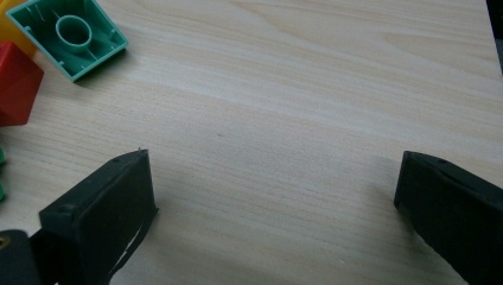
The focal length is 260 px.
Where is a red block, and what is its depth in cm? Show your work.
Location: (21, 74)
Edges: (21, 51), (21, 124)
Apparent size = 124 − 51 = 73 px
Physical size ≈ 3.3 cm
Distance from the camera = focal length × physical size / apparent size = 260 × 3.3 / 73 = 11.8 cm
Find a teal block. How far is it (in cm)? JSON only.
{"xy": [67, 26], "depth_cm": 11.5}
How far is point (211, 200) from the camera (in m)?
0.098
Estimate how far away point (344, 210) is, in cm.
9.7
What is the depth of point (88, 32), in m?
0.118
